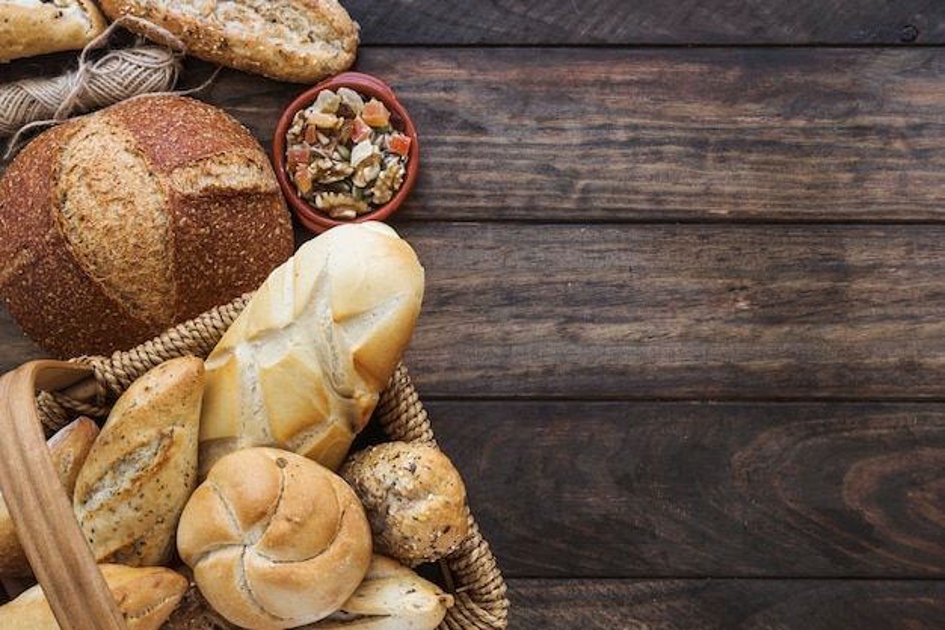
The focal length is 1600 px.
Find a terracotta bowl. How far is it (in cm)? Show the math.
Pixel: (310, 98)
Edges: (304, 225), (379, 80)
Apparent size = sqrt((379 - 304)**2 + (225 - 80)**2) = 163 px
True size ~ 12.3 cm
Depth = focal length * true size / apparent size = 1600 * 12.3 / 163 = 120.7 cm
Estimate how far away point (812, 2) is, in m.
1.25
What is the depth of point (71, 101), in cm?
118.8
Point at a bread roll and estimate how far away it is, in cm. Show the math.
Pixel: (313, 346)
Edges: (204, 470), (400, 240)
Apparent size = sqrt((400 - 204)**2 + (470 - 240)**2) = 302 px
True size ~ 19.1 cm
Depth = focal length * true size / apparent size = 1600 * 19.1 / 302 = 101.2 cm
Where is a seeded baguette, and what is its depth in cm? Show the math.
Pixel: (142, 467)
Edges: (112, 561), (178, 358)
Apparent size = sqrt((178 - 112)**2 + (561 - 358)**2) = 213 px
True size ~ 13.2 cm
Depth = focal length * true size / apparent size = 1600 * 13.2 / 213 = 99.2 cm
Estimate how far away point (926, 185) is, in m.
1.26
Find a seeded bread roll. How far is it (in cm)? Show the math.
Pixel: (409, 499)
Edges: (369, 447), (452, 552)
Apparent size = sqrt((452 - 369)**2 + (552 - 447)**2) = 134 px
True size ~ 8.3 cm
Depth = focal length * true size / apparent size = 1600 * 8.3 / 134 = 99.1 cm
